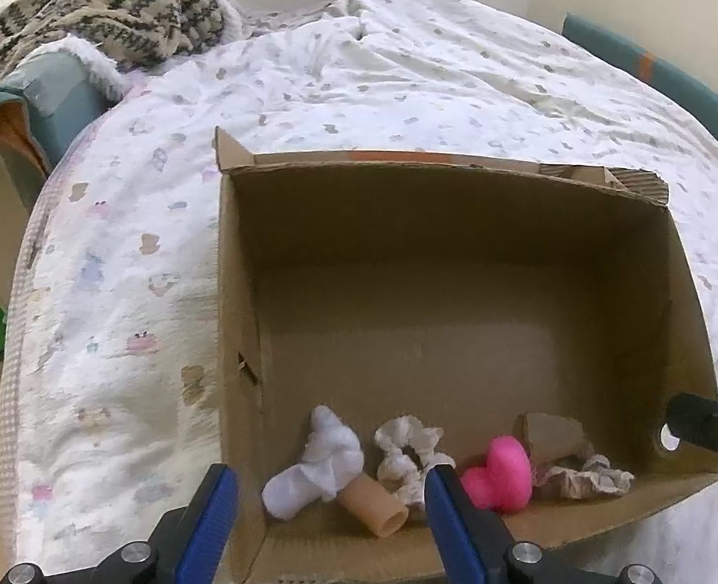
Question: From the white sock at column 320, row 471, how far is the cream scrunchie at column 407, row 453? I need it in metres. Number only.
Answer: 0.056

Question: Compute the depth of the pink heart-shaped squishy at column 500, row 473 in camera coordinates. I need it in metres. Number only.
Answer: 0.207

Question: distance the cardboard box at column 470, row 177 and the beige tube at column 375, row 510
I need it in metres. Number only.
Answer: 0.182

